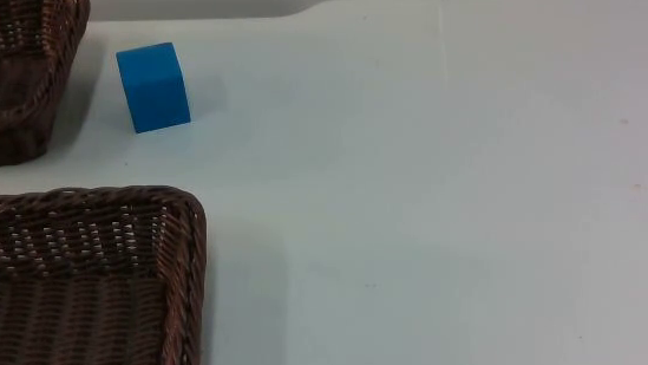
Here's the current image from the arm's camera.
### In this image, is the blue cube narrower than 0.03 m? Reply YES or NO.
NO

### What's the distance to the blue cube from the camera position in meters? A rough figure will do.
0.59 m

